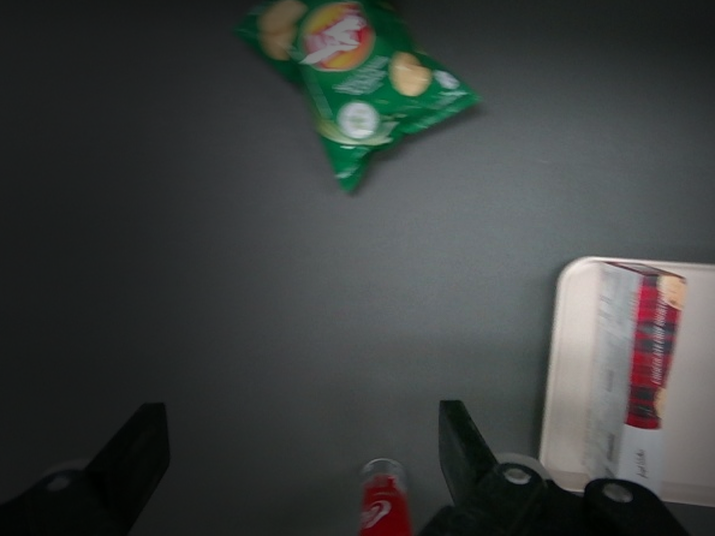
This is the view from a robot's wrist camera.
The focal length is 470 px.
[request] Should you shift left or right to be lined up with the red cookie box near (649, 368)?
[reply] right
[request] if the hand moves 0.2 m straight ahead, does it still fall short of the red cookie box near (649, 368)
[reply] yep
